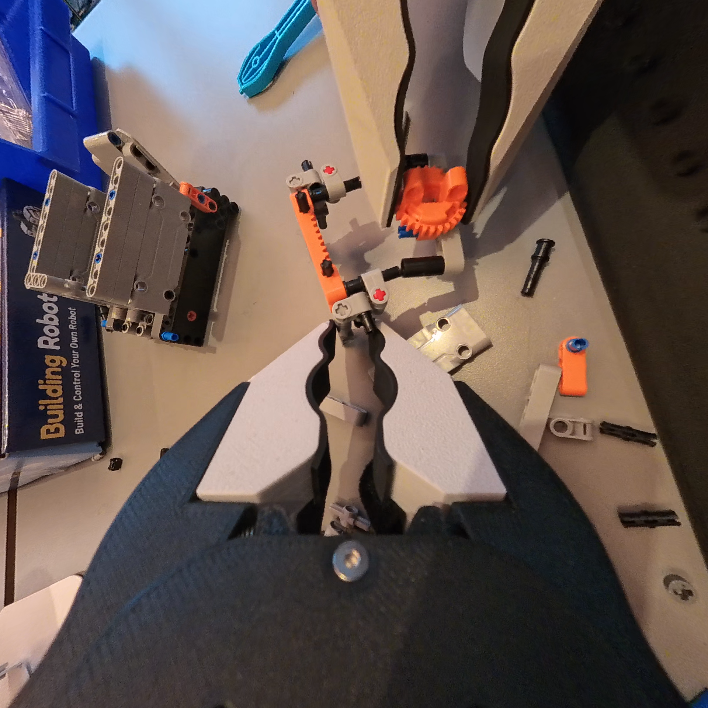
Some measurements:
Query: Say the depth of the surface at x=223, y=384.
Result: around 20.2 centimetres
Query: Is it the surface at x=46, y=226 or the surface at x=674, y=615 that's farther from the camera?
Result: the surface at x=46, y=226
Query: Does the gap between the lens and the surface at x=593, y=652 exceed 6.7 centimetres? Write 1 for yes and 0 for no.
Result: 0
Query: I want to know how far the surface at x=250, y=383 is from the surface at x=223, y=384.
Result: around 12.3 centimetres
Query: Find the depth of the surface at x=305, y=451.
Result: around 7.2 centimetres
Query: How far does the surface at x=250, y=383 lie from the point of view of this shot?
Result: around 9.3 centimetres
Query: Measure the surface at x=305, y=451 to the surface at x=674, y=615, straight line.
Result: around 14.7 centimetres
